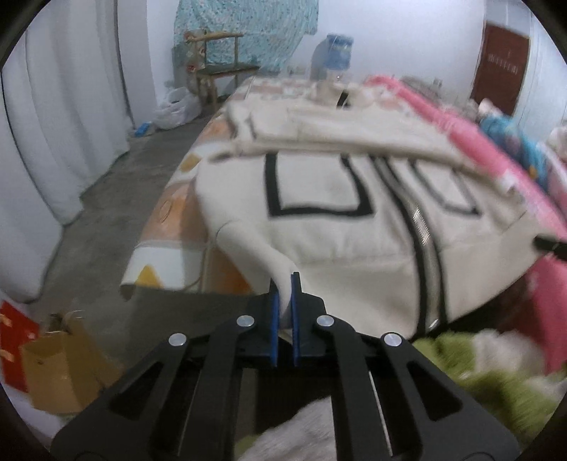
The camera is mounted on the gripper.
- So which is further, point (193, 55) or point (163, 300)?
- Point (193, 55).
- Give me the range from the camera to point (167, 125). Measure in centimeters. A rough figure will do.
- 133 cm.
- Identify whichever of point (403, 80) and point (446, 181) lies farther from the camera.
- Point (403, 80).
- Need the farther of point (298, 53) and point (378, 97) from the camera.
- Point (298, 53).
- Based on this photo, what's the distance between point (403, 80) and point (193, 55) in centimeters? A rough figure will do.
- 165 cm.
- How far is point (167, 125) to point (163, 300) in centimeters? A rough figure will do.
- 134 cm.
